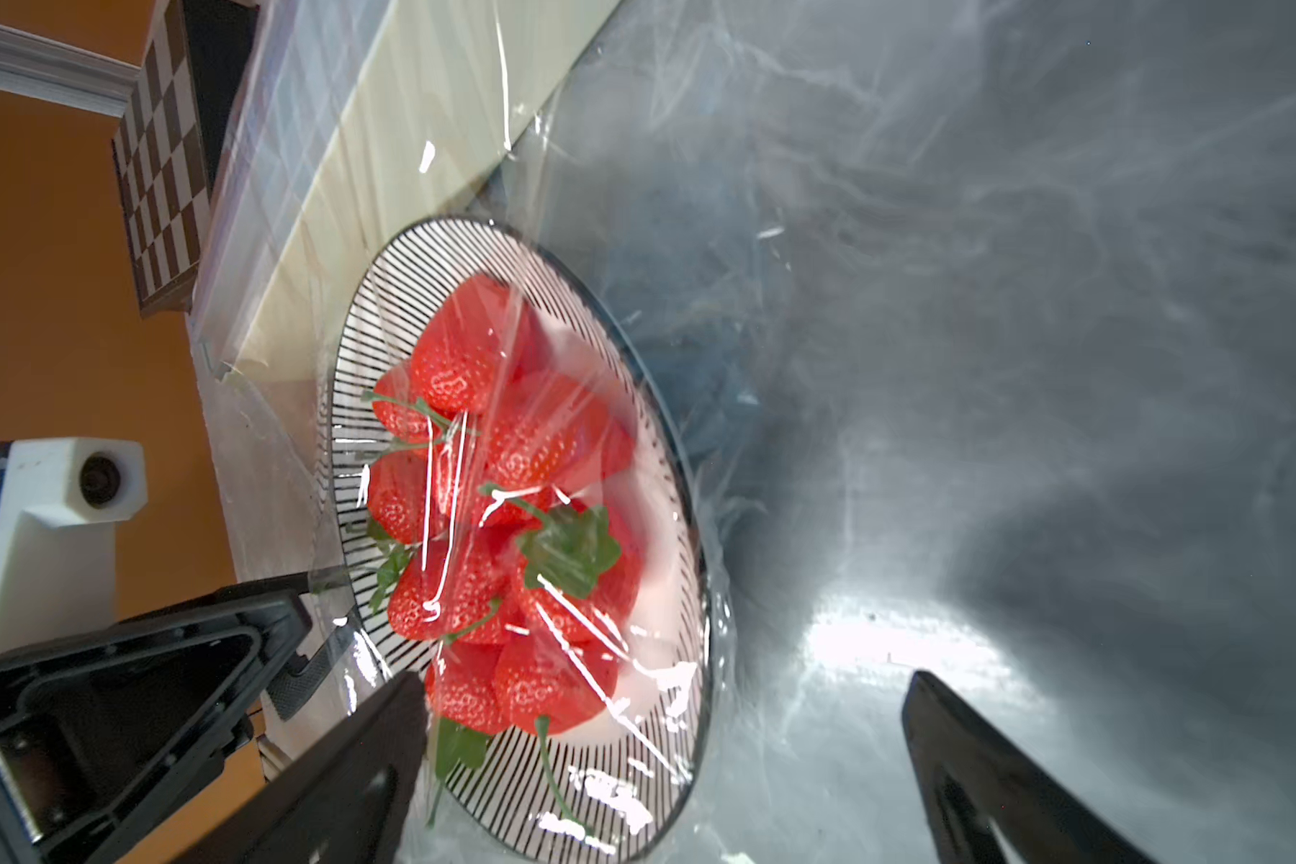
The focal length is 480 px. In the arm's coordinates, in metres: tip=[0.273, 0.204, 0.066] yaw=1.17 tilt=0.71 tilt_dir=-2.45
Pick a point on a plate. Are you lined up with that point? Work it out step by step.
Plate: at (626, 760)
Going straight down, the gripper lands at: (784, 584)
Gap right in the image ≈ -0.041 m
Gap up in the image ≈ -0.061 m
Image right, in the arm's axes = (cos(yaw), sin(yaw)) = (cos(1.17), sin(1.17)) = (0.390, 0.921)
Image up, in the arm's axes = (-sin(yaw), cos(yaw)) = (-0.921, 0.390)
Move = gap right × image right + gap up × image up = -0.041 × (0.390, 0.921) + (-0.061) × (-0.921, 0.390) = (0.040, -0.062) m
Target = tip + move = (0.273, 0.204) + (0.040, -0.062) = (0.313, 0.142) m
Distance to move = √(0.040² + (-0.062)²) = 0.074 m
Lined up (within 0.02 m)? 0.074 ≥ 0.02, so no
